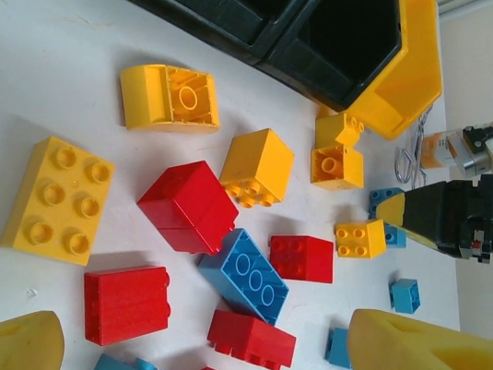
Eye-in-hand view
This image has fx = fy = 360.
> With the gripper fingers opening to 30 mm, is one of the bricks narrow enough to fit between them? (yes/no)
no
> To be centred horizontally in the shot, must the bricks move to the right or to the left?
right
